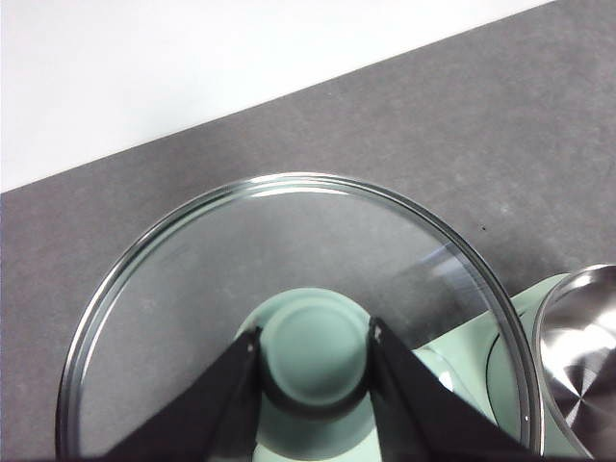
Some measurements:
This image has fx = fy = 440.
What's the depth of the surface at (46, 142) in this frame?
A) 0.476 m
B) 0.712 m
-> A)
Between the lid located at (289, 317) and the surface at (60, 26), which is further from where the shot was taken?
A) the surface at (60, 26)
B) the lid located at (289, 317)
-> A)
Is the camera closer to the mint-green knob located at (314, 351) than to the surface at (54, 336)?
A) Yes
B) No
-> A)
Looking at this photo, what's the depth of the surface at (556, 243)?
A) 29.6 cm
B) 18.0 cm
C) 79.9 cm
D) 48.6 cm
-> D)
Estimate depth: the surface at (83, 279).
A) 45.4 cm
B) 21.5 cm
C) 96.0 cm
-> A)
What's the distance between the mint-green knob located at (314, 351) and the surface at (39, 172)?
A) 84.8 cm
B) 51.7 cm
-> B)
